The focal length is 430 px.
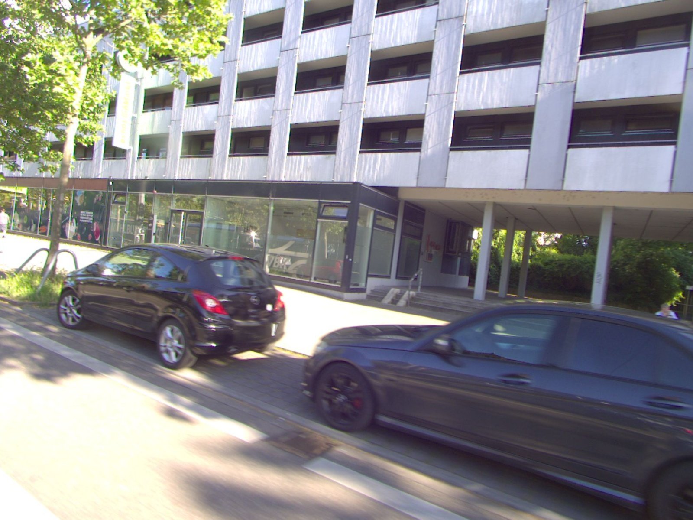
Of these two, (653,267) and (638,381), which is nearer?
(638,381)

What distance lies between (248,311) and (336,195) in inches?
430

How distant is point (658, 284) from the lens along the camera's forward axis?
2656cm

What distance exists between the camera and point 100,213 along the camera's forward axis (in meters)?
24.7

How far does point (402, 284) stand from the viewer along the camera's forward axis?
19.7 metres

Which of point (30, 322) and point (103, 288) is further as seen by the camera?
point (30, 322)

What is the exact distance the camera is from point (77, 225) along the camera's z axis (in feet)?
85.7

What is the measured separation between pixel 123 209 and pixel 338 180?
13888mm

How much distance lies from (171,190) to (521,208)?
642 inches

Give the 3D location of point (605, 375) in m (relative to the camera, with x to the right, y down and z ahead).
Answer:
(1.90, 0.82, 3.08)

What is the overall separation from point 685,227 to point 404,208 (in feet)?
36.2

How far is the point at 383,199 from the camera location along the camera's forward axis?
17269 mm

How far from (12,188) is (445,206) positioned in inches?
1482

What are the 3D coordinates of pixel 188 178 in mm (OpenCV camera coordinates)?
(-8768, -4334, 24077)

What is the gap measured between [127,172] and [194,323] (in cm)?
2597

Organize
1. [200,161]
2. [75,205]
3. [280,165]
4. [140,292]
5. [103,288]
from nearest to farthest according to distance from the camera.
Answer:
[140,292], [103,288], [280,165], [200,161], [75,205]

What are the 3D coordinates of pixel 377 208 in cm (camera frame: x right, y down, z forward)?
(123, -195, 1696)

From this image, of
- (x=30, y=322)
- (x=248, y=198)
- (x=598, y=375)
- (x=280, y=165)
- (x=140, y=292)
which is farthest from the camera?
(x=280, y=165)

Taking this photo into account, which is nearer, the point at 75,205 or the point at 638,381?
the point at 638,381

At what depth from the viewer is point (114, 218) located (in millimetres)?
24077

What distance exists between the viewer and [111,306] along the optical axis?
19.5 feet

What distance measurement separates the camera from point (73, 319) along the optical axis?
22.1 feet

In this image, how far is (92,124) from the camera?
50.8ft
